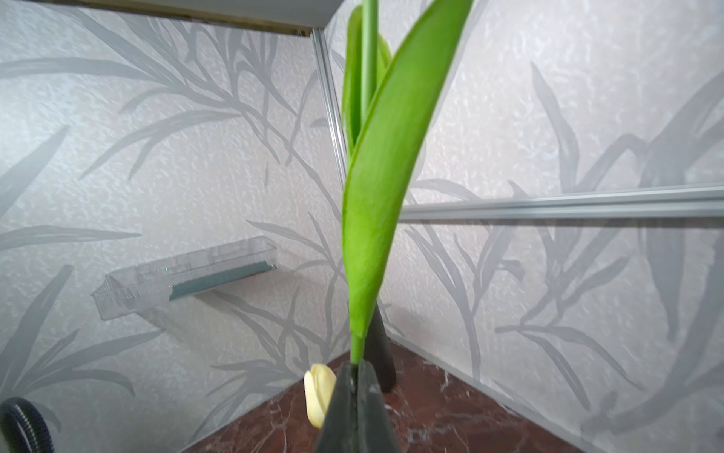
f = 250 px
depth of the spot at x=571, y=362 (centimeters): 44.3
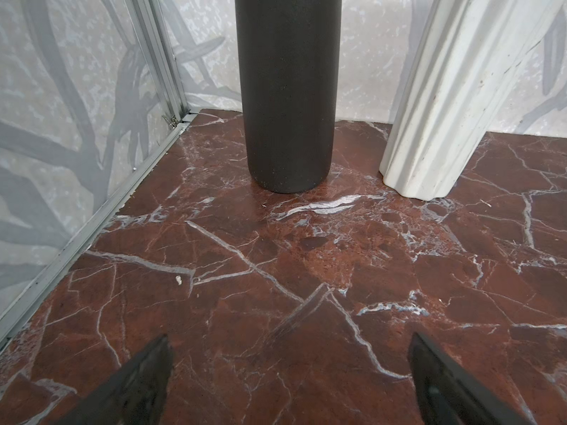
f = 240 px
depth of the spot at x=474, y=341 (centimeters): 17.0
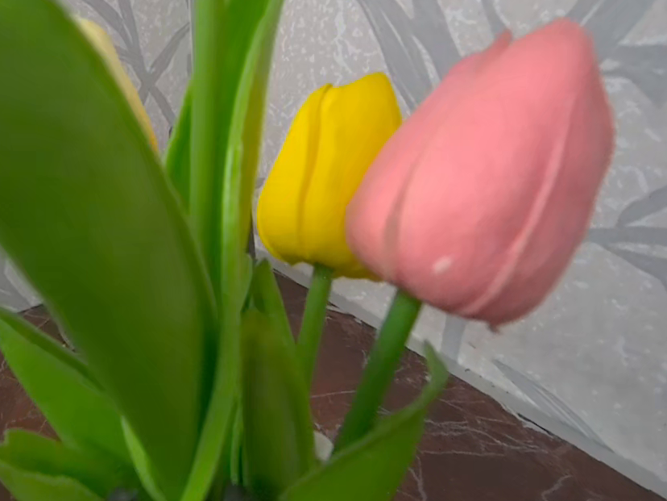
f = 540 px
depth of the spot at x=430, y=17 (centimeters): 53.5
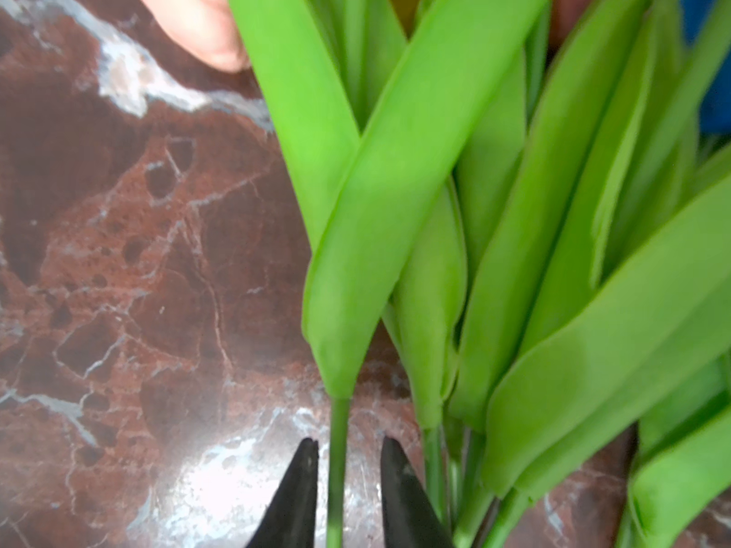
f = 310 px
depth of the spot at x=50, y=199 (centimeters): 10.4
